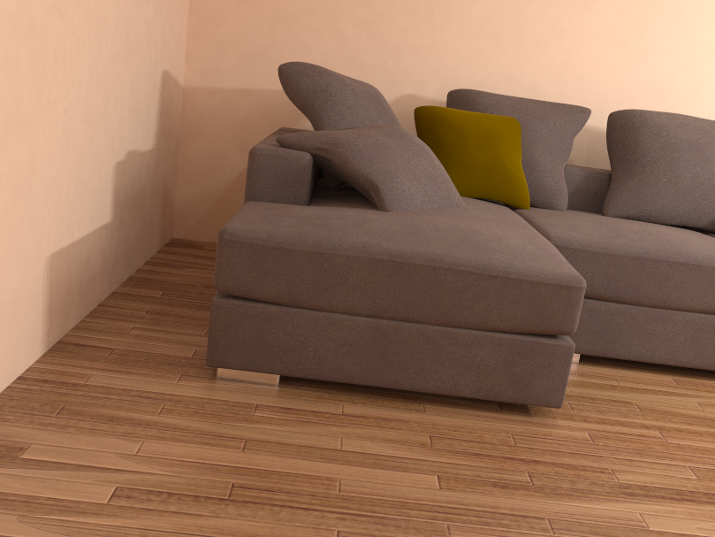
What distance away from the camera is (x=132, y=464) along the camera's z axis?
2122 millimetres

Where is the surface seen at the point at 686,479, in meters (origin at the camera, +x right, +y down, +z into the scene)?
(1.04, 0.67, 2.46)

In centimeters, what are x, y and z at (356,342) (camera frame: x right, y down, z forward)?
(0, 26, 269)

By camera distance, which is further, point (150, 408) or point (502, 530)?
point (150, 408)

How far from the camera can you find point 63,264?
287 cm

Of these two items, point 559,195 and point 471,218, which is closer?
point 471,218

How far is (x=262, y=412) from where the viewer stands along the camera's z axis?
2.54 meters

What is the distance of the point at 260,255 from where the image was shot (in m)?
2.62

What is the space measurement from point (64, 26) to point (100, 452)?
4.61 ft

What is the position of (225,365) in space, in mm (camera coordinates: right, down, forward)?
(-457, 337, 2714)

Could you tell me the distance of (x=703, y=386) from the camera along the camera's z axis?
132 inches

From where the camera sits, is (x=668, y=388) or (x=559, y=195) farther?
(x=559, y=195)

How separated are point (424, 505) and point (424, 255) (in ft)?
2.84

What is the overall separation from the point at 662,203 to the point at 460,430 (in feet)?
6.55

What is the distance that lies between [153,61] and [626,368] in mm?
2624

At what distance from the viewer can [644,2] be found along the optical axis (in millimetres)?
4422

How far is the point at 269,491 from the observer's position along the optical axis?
6.81ft

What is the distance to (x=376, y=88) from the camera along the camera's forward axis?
4.13m

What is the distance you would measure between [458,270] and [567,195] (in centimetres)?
165

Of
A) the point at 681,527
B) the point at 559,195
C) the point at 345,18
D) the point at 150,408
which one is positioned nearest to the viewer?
the point at 681,527

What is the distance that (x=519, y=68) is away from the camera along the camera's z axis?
4.51m

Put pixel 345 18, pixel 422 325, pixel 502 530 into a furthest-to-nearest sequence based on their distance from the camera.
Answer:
pixel 345 18 → pixel 422 325 → pixel 502 530

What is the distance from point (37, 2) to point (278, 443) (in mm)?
1509
